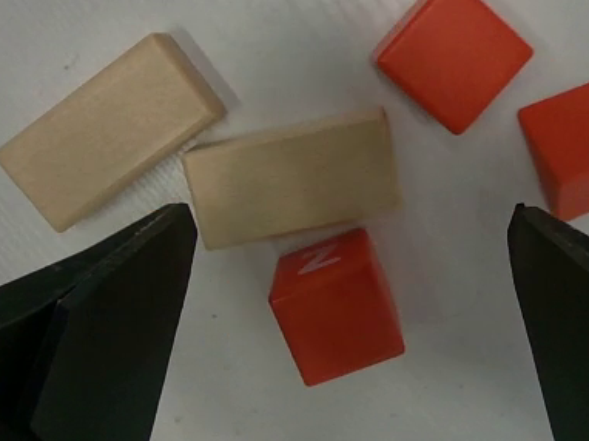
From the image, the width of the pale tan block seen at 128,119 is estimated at three centimetres.
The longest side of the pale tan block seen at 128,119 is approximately six centimetres.
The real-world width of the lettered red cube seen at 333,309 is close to three centimetres.
